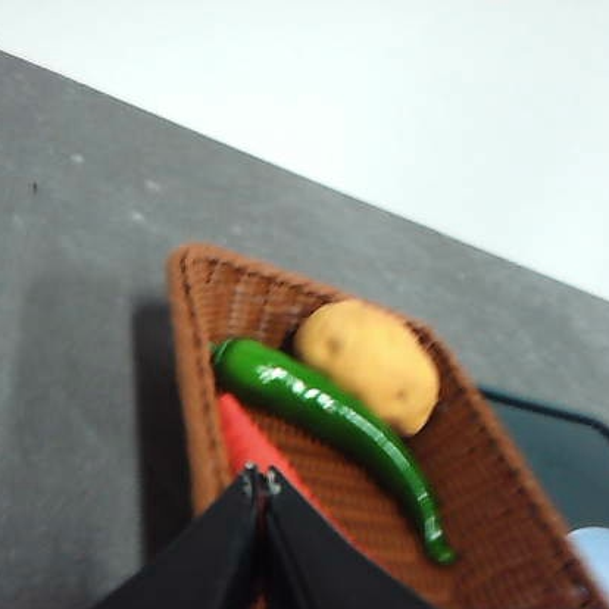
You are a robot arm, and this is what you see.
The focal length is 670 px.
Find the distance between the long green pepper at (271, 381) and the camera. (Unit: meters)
About 0.359 m.
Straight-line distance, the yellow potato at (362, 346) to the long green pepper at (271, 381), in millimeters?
Approximately 57 mm.
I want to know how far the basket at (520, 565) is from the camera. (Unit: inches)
Close to 12.5 in.
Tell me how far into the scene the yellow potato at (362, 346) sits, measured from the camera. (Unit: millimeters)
Depth: 374 mm.
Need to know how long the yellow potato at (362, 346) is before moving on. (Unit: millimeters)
Looks like 87 mm.
